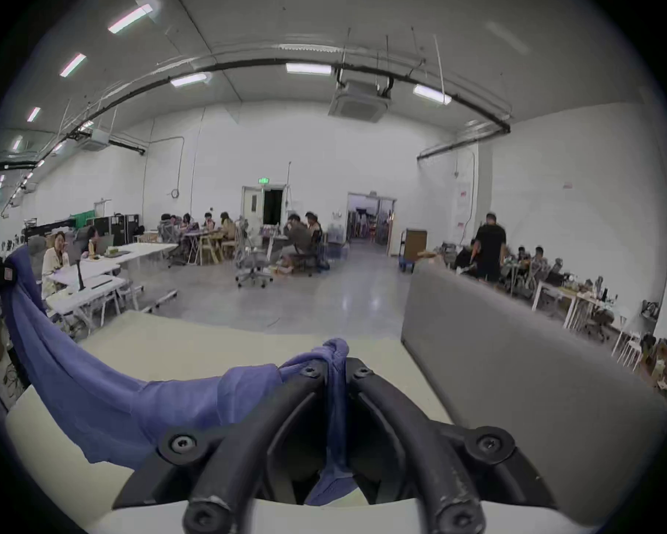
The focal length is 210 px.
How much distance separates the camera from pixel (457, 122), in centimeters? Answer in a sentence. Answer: Relative to the camera, pixel (457, 122) sits at a depth of 539.2 cm.
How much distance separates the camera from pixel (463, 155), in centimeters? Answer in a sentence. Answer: Relative to the camera, pixel (463, 155) sits at a depth of 616.9 cm.
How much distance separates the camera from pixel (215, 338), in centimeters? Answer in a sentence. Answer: Relative to the camera, pixel (215, 338) sits at a depth of 103.6 cm.
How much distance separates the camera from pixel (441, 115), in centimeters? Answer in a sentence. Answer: Relative to the camera, pixel (441, 115) sits at a depth of 529.0 cm.
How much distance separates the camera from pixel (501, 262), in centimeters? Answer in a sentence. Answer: Relative to the camera, pixel (501, 262) sits at a depth of 263.4 cm.
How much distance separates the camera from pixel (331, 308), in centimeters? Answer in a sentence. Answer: Relative to the camera, pixel (331, 308) sits at a depth of 292.4 cm.
